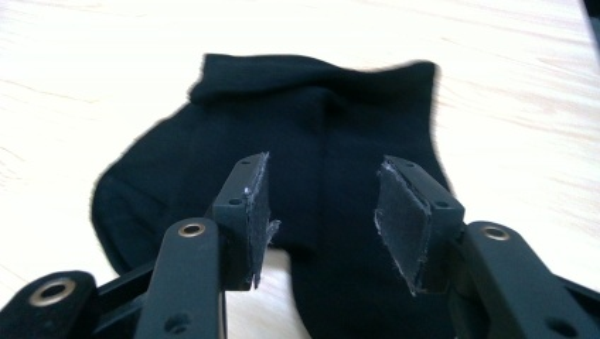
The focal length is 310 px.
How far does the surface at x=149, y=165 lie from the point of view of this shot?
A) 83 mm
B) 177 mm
B) 177 mm
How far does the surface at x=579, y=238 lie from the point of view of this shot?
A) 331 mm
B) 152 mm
B) 152 mm
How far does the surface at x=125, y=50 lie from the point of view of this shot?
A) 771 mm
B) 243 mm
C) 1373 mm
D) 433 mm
B) 243 mm
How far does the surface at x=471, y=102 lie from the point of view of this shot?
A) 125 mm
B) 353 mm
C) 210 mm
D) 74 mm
C) 210 mm
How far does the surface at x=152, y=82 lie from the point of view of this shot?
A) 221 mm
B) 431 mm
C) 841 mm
A) 221 mm
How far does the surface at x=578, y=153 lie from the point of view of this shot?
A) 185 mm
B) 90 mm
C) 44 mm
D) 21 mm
A) 185 mm
